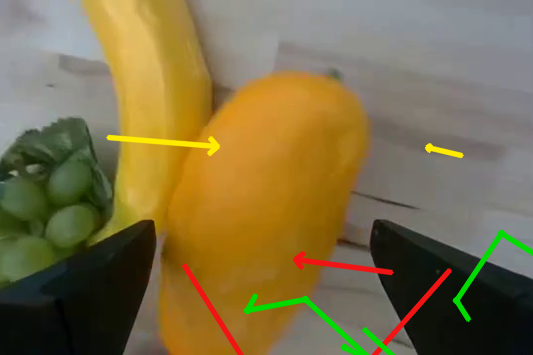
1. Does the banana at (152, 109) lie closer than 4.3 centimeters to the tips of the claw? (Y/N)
N
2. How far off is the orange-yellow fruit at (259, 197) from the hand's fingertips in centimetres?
approximately 1.7 centimeters
